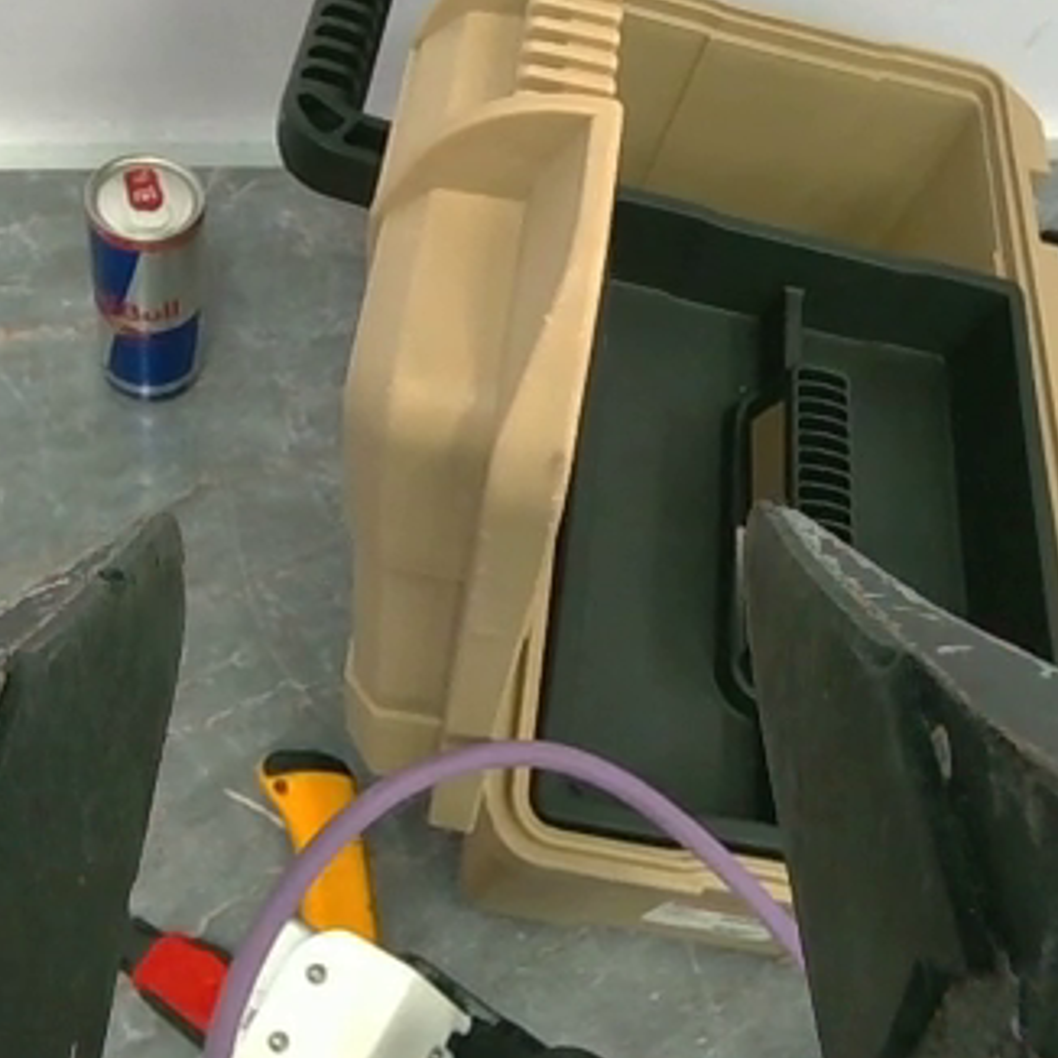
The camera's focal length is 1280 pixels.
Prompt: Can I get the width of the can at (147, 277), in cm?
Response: 4.8 centimetres.

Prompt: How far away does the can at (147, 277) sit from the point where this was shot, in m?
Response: 0.575 metres.

